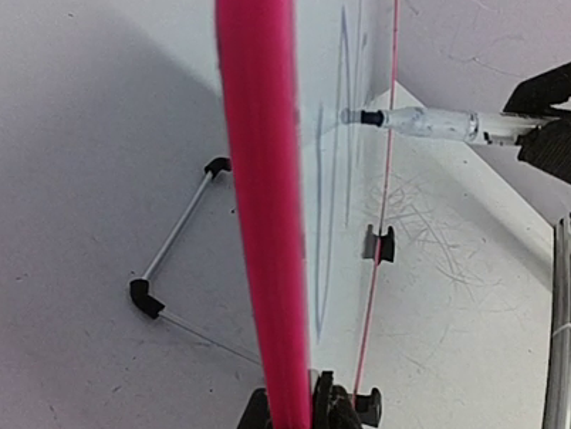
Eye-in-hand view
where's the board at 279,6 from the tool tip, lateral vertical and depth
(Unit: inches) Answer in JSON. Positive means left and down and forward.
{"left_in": 0.1, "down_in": -3.2, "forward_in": -0.8}
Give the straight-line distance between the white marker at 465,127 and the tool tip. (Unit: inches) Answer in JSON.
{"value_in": 3.3}
